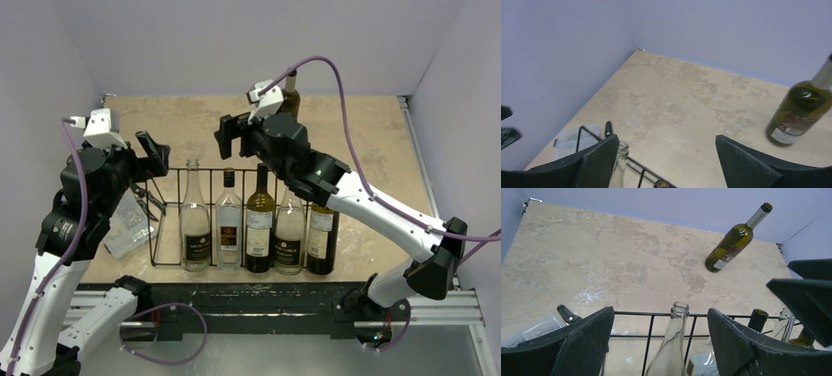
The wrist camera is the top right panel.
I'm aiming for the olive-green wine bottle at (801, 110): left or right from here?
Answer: Should be right.
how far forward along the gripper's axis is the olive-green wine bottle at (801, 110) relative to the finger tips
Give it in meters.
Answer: Approx. 0.136m.
